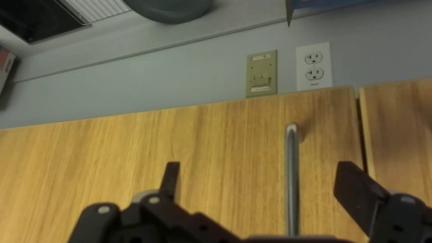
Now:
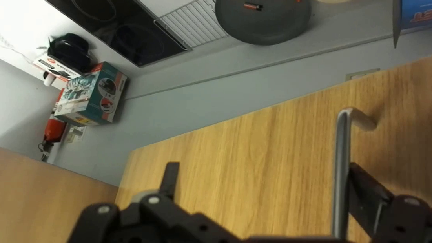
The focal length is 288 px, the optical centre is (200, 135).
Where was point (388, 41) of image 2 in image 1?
[284, 23]
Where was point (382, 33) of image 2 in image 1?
[279, 15]
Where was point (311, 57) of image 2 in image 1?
[215, 38]
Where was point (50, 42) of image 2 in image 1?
out of view
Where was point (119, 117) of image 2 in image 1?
[5, 103]
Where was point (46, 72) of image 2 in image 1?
out of view
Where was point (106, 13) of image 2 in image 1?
out of view
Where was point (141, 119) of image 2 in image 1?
[32, 105]
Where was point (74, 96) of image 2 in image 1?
out of view
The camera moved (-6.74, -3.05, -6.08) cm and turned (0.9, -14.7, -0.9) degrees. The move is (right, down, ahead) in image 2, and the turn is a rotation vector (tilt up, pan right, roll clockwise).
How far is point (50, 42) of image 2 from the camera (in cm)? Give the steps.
Match in image 1: out of view, so can't triangulate
Depth by eye ≈ 119.8 cm
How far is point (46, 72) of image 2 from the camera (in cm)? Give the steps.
Match in image 1: out of view, so can't triangulate
Depth by eye ≈ 140.0 cm
